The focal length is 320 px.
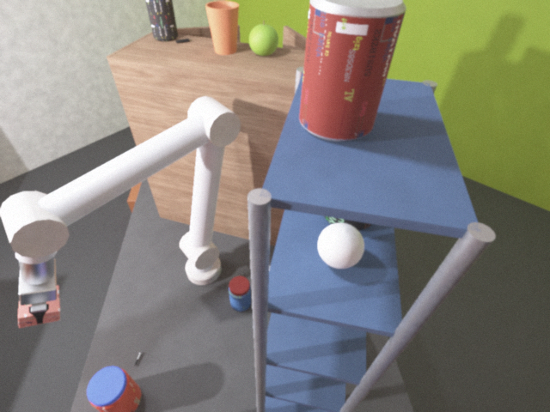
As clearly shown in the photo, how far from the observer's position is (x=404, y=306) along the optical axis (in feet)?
6.498

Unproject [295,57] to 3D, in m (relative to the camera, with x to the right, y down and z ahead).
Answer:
(0.052, -0.381, 0.811)

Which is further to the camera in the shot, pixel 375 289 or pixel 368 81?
pixel 375 289

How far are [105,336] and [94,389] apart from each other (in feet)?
0.709

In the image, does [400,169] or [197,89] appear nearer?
[400,169]

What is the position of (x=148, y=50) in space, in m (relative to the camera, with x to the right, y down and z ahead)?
(-0.326, -0.401, 0.815)

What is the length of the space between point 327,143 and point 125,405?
73.6 centimetres

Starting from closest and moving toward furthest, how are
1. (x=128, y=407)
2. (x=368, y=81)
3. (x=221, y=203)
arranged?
1. (x=368, y=81)
2. (x=128, y=407)
3. (x=221, y=203)

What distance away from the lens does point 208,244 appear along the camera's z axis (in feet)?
2.961

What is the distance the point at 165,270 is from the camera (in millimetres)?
1015

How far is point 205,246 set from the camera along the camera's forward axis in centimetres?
89.6

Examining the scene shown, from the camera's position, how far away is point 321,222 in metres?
0.462

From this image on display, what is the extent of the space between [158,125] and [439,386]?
6.049 feet

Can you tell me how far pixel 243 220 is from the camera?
105.1cm

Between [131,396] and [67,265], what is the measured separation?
1778 mm

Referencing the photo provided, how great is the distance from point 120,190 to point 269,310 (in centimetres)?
40.7

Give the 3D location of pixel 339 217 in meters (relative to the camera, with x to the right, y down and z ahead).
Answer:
(0.049, 0.009, 0.242)

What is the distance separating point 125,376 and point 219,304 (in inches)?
12.21

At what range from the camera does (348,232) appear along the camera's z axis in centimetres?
37.6

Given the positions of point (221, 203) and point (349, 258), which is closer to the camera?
point (349, 258)

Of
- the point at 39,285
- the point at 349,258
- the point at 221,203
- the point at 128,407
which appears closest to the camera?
the point at 349,258

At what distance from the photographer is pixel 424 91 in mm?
382

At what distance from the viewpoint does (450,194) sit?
25.1 cm
